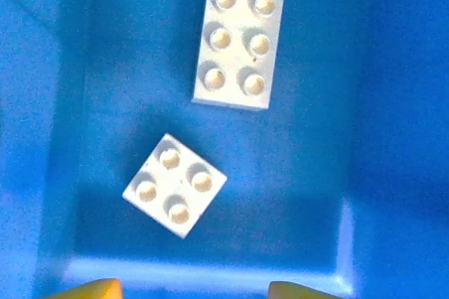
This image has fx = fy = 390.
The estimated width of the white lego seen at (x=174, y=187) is 1.2in.
